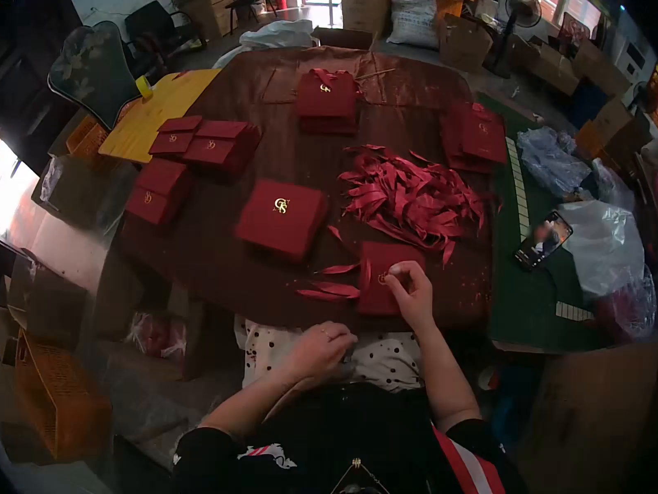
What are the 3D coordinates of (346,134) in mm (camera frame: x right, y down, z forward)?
(46, -294, 616)

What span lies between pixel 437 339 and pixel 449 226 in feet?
0.80

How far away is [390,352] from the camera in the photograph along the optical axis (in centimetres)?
50.5

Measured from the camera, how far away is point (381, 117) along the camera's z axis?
660mm

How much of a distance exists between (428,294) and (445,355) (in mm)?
119

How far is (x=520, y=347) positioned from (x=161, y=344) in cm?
104.4

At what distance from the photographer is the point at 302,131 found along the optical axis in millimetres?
628

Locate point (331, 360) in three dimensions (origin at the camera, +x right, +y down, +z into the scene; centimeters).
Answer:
(0.5, 20.0, 41.3)

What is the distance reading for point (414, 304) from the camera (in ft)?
1.36

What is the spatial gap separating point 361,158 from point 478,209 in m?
0.31

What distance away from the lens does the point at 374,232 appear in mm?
518

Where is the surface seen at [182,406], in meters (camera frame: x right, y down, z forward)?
(-0.641, 0.707, 0.811)

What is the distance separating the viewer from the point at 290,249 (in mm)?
481

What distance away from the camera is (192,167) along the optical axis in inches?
21.08

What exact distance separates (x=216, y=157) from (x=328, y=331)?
46.4cm

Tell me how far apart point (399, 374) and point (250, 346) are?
349 mm

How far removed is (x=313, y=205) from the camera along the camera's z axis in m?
0.50

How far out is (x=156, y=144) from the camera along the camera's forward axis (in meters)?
0.56
